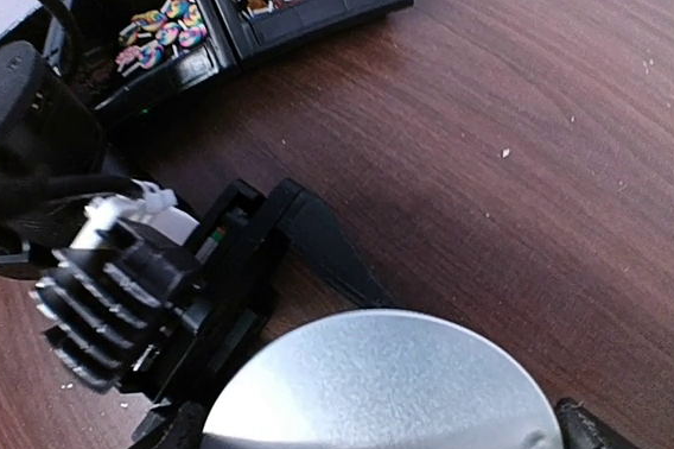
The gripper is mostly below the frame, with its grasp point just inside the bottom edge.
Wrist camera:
### What is the separation between the fingertips and the silver lid @ x=370, y=406?
2.3 cm.

### What is the separation between the fingertips and the black bin @ x=260, y=36?
22.1 cm.

